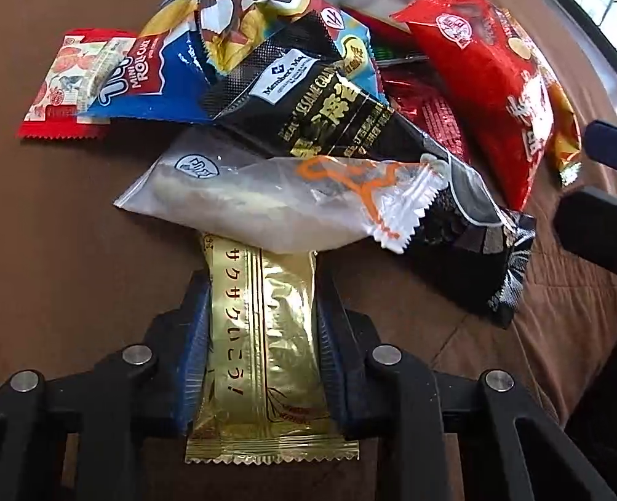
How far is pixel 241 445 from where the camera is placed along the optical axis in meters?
0.095

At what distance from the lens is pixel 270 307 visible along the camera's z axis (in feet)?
0.340

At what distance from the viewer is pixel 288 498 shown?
107mm

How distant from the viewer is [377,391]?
7.9 cm

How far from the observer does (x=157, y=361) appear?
0.078 meters

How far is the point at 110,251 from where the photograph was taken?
11.3cm

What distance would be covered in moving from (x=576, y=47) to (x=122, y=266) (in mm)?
444

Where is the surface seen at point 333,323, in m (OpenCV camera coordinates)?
(0.007, 0.019, 0.098)

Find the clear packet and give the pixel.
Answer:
(273, 205)

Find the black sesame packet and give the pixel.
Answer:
(353, 137)

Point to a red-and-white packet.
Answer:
(67, 82)

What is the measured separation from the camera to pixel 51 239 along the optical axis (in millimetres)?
107

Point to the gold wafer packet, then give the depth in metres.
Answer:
(264, 346), 0.100 metres

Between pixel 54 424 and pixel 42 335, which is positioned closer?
pixel 54 424

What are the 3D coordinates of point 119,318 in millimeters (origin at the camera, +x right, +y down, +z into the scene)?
(-58, 23, 106)

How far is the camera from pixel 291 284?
0.107m

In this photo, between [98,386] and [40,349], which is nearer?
[98,386]

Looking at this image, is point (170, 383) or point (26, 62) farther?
point (26, 62)

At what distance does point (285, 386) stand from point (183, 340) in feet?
0.099

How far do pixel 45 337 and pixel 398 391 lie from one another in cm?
10.3

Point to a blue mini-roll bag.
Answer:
(156, 75)
